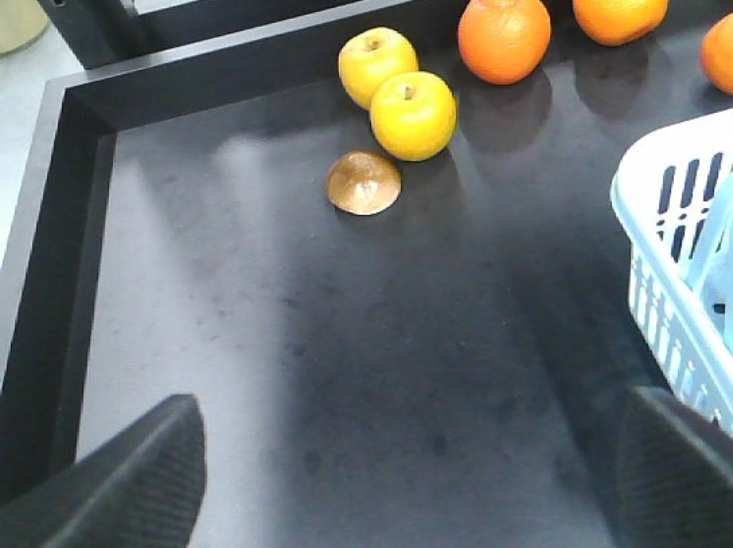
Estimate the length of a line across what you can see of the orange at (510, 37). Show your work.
Real span ≈ 8.8 cm
Edges: (466, 8), (541, 58)
Span in pixels = √((541 - 466)² + (58 - 8)²) = 90 px
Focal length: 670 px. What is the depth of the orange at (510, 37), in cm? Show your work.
Depth = focal length × real span / span in pixels = 670 × 8.8 / 90 = 65.5 cm
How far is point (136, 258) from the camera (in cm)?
62.6
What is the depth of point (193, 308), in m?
0.582
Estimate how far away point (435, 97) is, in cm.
60.7
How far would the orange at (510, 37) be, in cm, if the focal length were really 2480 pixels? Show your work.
Depth = focal length × real span / span in pixels = 2480 × 8.8 / 90 = 242.5 cm
